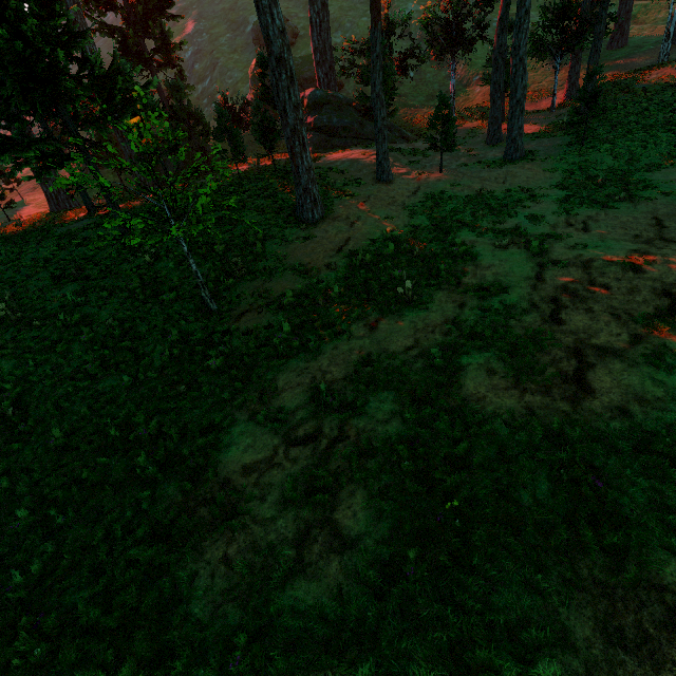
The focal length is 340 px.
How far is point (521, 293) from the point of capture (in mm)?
8859

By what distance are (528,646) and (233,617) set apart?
11.1ft

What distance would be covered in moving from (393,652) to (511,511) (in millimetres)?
2179

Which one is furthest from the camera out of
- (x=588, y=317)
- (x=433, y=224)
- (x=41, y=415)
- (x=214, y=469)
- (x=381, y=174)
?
(x=381, y=174)

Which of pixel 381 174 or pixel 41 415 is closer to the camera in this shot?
pixel 41 415

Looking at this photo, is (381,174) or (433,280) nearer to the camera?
(433,280)

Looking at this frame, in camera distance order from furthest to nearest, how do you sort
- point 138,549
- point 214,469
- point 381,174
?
1. point 381,174
2. point 214,469
3. point 138,549

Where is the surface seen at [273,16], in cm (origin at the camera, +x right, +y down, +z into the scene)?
(-213, -1055, 1109)

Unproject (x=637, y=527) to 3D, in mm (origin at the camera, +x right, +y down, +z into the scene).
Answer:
(3575, 2263, 4035)

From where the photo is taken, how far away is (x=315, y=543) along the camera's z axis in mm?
4797

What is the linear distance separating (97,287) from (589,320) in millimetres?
14943

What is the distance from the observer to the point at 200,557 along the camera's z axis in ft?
16.5

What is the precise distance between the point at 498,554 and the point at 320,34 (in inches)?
1309

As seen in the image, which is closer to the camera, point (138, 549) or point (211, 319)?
point (138, 549)

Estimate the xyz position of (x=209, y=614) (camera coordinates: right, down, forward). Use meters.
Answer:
(-1.66, 3.58, 4.38)

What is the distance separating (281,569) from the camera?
4523 mm

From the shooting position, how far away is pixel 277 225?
581 inches

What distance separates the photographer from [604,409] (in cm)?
547

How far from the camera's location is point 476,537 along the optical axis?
14.1 feet

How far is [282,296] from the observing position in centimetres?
1080

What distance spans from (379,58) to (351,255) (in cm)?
987

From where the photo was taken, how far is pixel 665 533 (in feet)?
12.9

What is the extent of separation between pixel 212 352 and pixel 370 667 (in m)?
7.27
